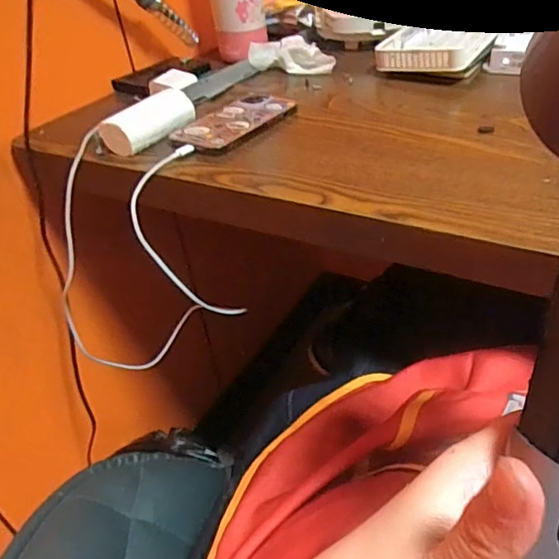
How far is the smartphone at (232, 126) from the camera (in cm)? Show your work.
Opposite edges: (169, 139), (295, 103)
Actual size across the line of sight ≈ 13.9 cm
Size in the image = √((295 - 169)² + (139 - 103)²) = 131 px
Focal length ≈ 530 px
Distance from the camera = focal length · actual size / size in the image = 530 · 13.9 / 131 = 56.2 cm
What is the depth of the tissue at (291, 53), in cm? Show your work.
Opposite edges: (247, 53), (335, 59)
Actual size across the line of sight ≈ 11.7 cm
Size in the image = √((335 - 247)² + (59 - 53)²) = 88 px
Distance from the camera = focal length · actual size / size in the image = 530 · 11.7 / 88 = 70.5 cm
